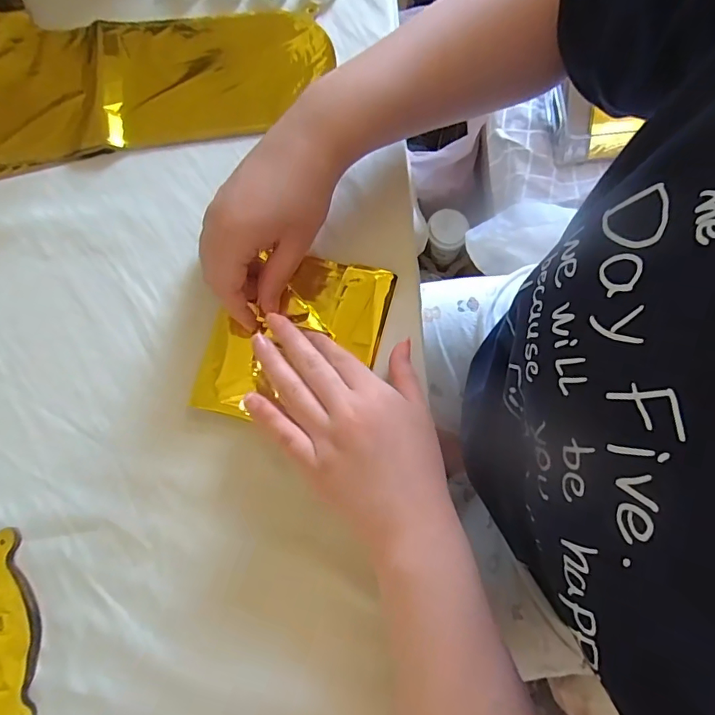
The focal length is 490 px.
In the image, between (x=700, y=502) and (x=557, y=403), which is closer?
(x=700, y=502)

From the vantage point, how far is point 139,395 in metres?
0.374

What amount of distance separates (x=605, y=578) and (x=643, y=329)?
0.132 m

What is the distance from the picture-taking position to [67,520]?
36.4 cm

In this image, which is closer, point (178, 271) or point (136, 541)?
point (136, 541)

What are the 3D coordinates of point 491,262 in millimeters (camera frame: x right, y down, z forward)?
(216, -152, 759)

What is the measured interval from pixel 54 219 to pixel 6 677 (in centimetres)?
32.5

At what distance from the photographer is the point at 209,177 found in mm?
404

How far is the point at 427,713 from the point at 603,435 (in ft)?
0.657

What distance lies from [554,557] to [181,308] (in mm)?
313

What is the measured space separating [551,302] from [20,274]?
1.312 ft

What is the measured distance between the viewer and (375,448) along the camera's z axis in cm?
29.4

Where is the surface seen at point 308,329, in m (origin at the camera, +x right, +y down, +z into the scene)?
(-0.033, -0.021, 0.358)

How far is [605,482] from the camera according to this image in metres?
0.254

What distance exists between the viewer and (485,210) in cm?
109.9

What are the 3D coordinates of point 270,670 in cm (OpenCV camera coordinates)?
(-5.5, 20.4, 33.3)

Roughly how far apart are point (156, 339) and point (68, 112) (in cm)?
21.1

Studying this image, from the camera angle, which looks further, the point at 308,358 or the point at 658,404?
the point at 308,358

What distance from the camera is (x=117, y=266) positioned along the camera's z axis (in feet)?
1.308

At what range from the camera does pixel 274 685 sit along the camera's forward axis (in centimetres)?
33.1

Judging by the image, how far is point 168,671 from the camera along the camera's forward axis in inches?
13.37

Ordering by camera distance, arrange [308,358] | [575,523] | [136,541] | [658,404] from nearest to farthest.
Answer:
[658,404] < [575,523] < [308,358] < [136,541]

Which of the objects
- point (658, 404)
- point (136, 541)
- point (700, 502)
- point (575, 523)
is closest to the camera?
point (700, 502)
